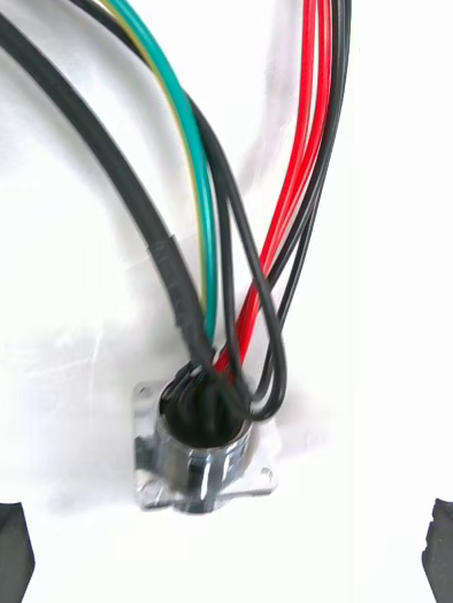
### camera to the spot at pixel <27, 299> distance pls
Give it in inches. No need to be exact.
It's about 5 in away.

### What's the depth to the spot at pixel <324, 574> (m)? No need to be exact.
About 0.15 m.

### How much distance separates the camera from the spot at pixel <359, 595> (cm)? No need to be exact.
Approximately 15 cm.

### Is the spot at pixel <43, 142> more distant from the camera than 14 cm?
no

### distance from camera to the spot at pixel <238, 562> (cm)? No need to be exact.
I'd estimate 14 cm.

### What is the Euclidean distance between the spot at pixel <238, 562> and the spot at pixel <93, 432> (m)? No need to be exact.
0.07 m or so.

